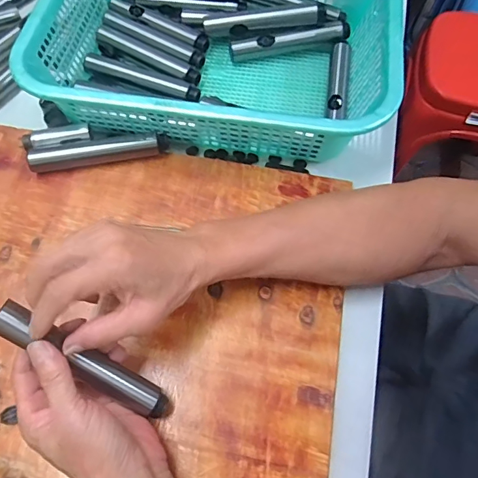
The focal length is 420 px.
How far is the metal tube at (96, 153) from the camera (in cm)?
47.6
